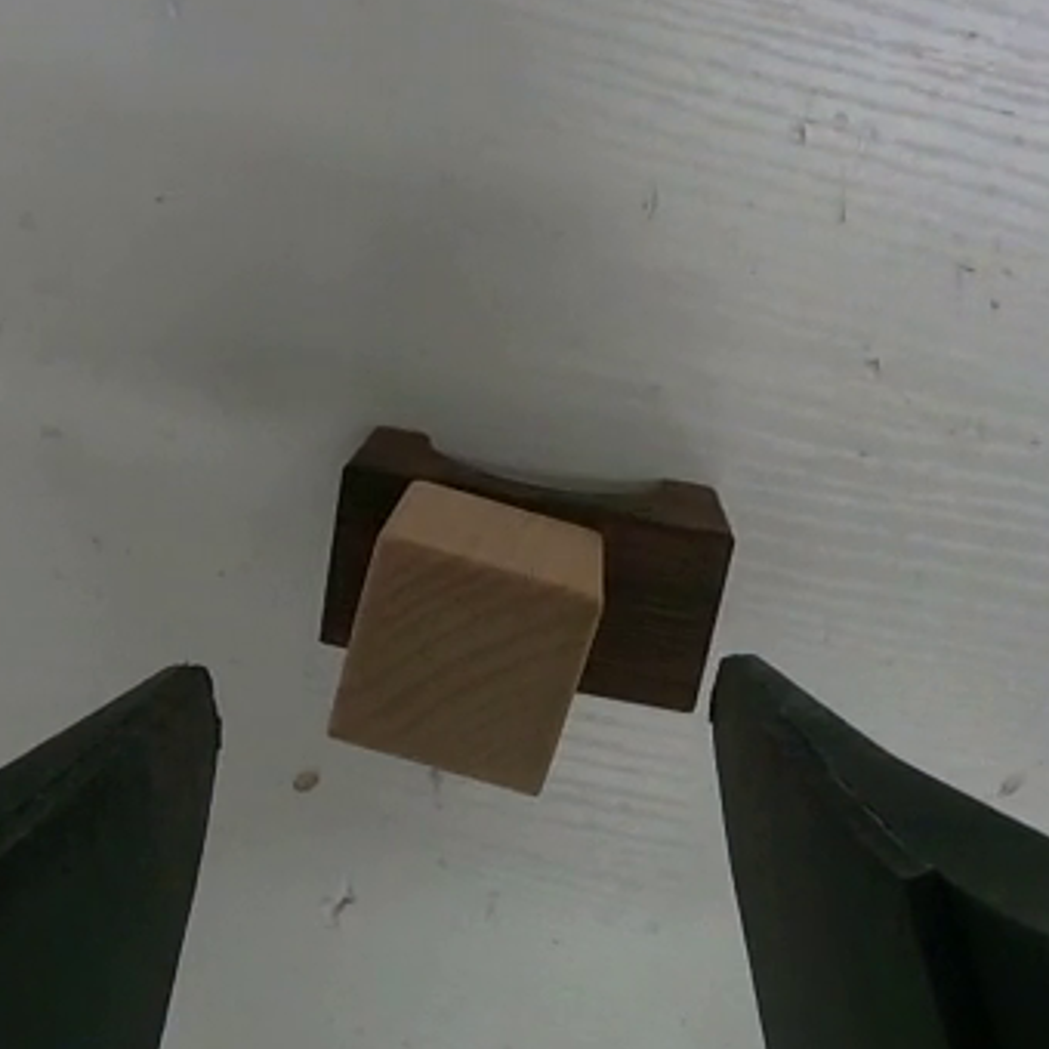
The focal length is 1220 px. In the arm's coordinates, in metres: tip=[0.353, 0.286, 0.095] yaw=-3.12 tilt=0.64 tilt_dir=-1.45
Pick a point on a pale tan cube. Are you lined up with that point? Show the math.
Pale tan cube: pixel (470, 634)
Going straight down, the gripper lands at: (469, 663)
Error right in the picture ~ 0.000 m
Error up in the picture ~ 0.004 m
Picture right, in the arm's axes = (cos(yaw), sin(yaw)) = (cos(-3.12), sin(-3.12)) = (-1.000, -0.022)
Picture up, in the arm's axes = (-sin(yaw), cos(yaw)) = (0.022, -1.000)
Move = error right * picture right + error up * picture up = 0.000 * (-1.000, -0.022) + 0.004 * (0.022, -1.000) = (0.000, -0.004) m
Target = tip + move = (0.353, 0.286) + (0.000, -0.004) = (0.353, 0.282) m
Length of the move = sqrt(0.000**2 + (-0.004)**2) = 0.004 m
Lined up (within 0.02 m)? 0.004 < 0.02, so yes
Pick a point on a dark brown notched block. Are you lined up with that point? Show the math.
Dark brown notched block: pixel (667, 587)
Going straight down, the gripper lands at: (469, 663)
Error right in the picture ~ 0.027 m
Error up in the picture ~ 0.001 m
Picture right, in the arm's axes = (cos(yaw), sin(yaw)) = (cos(-3.12), sin(-3.12)) = (-1.000, -0.022)
Picture up, in the arm's axes = (-sin(yaw), cos(yaw)) = (0.022, -1.000)
Move = error right * picture right + error up * picture up = 0.027 * (-1.000, -0.022) + 0.001 * (0.022, -1.000) = (-0.027, -0.002) m
Target = tip + move = (0.353, 0.286) + (-0.027, -0.002) = (0.326, 0.284) m
Length of the move = sqrt((-0.027)**2 + (-0.002)**2) = 0.027 m
Lined up (within 0.02 m)? 0.027 >= 0.02, so no
